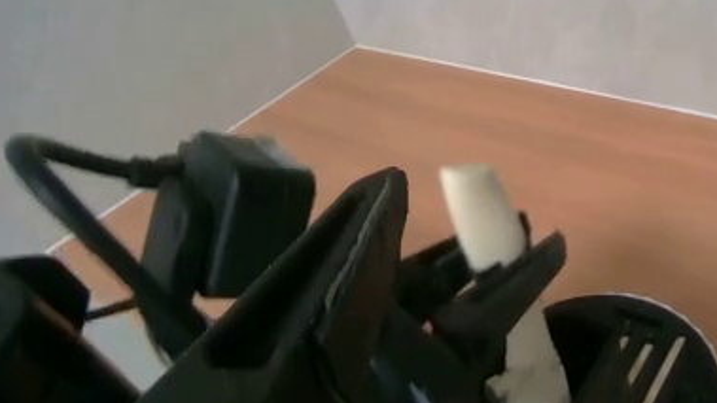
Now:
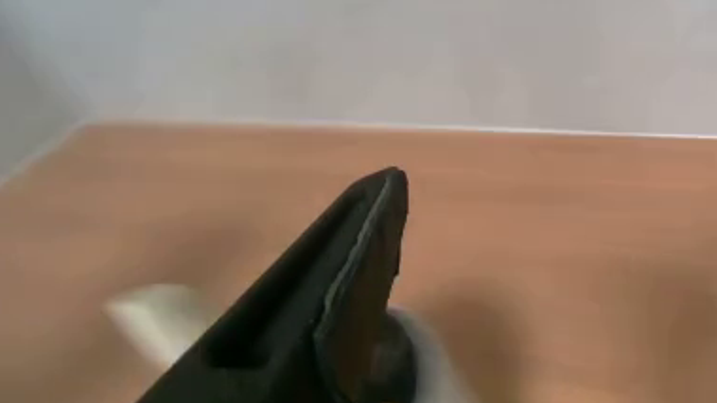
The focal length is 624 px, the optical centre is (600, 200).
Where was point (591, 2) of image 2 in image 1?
out of view
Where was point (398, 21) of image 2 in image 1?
out of view
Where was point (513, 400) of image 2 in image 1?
out of view
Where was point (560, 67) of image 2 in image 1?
out of view
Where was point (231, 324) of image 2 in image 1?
on the gripper
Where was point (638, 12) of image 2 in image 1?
out of view
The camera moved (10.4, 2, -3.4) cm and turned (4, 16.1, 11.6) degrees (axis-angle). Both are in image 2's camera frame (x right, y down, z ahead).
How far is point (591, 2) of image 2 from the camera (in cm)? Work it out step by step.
Match in image 1: out of view, so can't triangulate
Depth ≈ 67.6 cm
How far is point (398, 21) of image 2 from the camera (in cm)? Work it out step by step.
Match in image 1: out of view, so can't triangulate
Depth ≈ 75.6 cm
